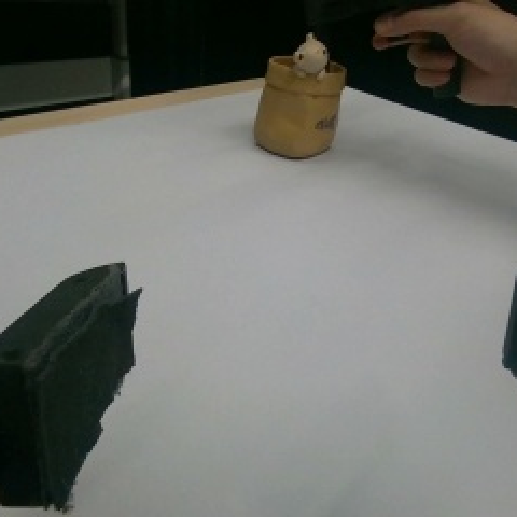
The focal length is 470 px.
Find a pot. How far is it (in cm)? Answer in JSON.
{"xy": [300, 106], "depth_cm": 41.1}
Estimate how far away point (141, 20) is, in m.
2.119
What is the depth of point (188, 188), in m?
0.363
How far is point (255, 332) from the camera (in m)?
0.242
